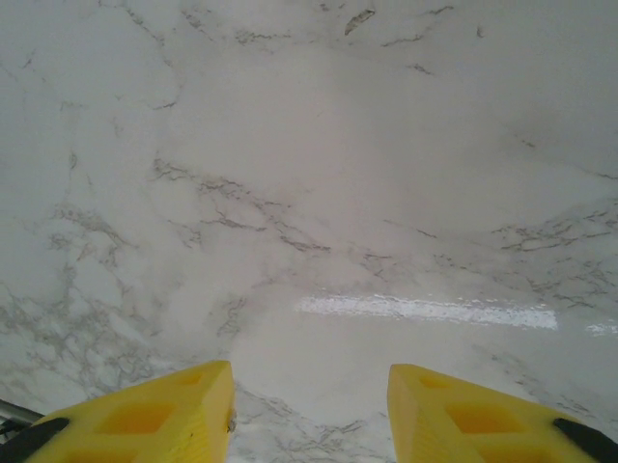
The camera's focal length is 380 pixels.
estimated 3D distance, pixel (551, 146) to the table at (309, 193)	0.11 metres
pixel (172, 87) z distance from camera	0.21 metres
the table at (309, 193) observed depth	0.19 metres
pixel (152, 411) distance from lens	0.07 metres
pixel (509, 343) camera depth	0.17 metres
straight-line distance pixel (228, 61) to pixel (509, 343)	0.19 metres
viewer distance to pixel (228, 61)	0.19 metres
nearer to lens (pixel (551, 146) / pixel (549, 426))	Pixel (549, 426)
